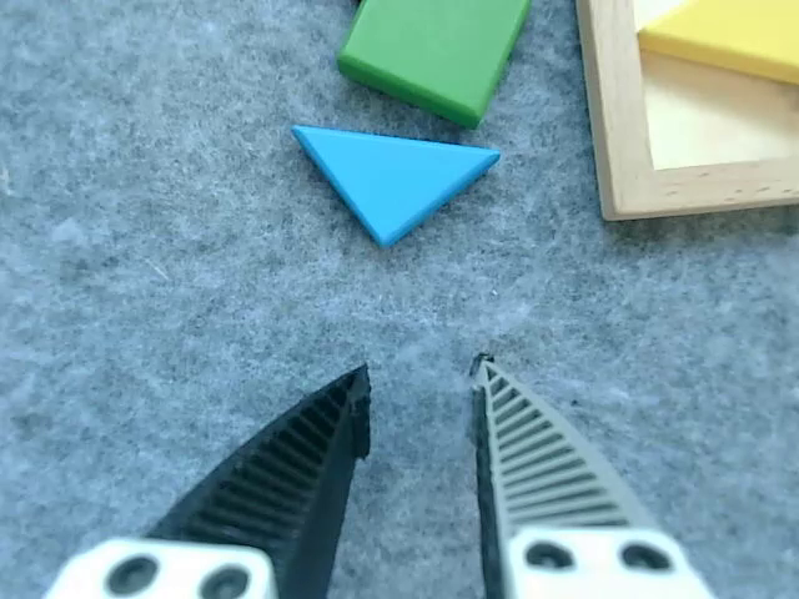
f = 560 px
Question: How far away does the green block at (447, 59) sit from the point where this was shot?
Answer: About 121 mm

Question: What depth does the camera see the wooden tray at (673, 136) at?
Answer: About 123 mm

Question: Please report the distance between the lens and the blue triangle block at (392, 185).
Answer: About 122 mm

